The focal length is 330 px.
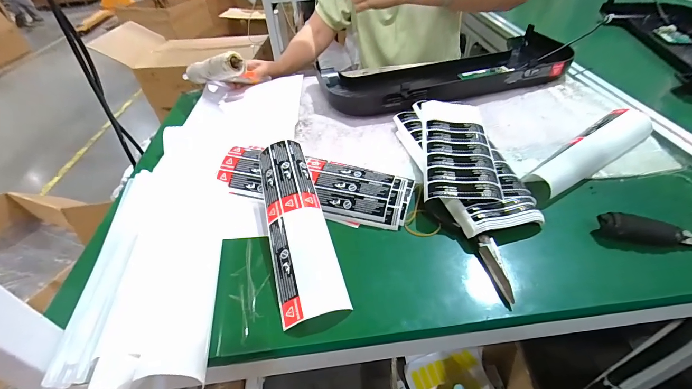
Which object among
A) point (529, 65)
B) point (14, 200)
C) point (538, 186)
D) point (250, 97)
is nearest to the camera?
point (538, 186)

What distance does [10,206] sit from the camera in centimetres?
144.6

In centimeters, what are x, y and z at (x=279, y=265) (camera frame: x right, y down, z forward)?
(-7.0, 7.5, 34.3)

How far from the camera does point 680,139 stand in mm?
473

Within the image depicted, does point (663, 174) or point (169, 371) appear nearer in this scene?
point (169, 371)

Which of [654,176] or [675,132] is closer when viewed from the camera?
[654,176]

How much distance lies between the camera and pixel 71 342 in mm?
290

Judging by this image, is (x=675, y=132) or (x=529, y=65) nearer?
(x=675, y=132)

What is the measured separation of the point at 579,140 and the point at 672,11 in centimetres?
74.0

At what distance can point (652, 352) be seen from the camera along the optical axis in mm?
489

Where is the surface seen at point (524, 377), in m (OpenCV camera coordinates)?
(0.452, 0.461, 0.823)

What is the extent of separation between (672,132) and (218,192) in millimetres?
663

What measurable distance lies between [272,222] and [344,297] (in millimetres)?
120

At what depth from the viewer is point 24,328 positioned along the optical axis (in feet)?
0.893

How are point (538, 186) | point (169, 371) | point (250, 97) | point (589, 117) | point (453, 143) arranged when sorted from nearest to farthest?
point (169, 371) < point (538, 186) < point (453, 143) < point (589, 117) < point (250, 97)

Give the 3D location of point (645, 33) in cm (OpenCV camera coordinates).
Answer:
(72.0, -38.7, 78.4)

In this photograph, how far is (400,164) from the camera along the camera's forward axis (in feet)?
1.539

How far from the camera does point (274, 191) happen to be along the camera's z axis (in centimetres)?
39.9

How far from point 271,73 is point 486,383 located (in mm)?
1018

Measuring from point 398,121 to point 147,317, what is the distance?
412 millimetres

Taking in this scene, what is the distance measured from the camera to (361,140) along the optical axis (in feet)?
1.683

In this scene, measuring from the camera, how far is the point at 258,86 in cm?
71.3

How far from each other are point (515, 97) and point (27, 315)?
70.3cm
